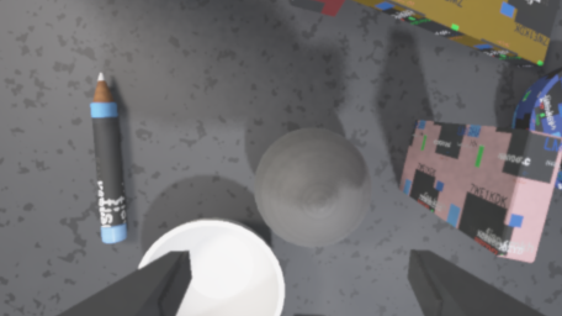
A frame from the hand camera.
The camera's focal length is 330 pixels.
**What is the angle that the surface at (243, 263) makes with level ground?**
0°

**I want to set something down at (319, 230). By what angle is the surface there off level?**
28°

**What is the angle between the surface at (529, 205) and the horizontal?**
0°

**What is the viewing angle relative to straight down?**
9°

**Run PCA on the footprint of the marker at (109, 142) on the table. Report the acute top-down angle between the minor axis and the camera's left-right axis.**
0°

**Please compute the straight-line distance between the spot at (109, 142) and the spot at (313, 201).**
14.2 centimeters

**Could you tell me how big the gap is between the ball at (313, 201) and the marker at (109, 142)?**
9.4 centimeters

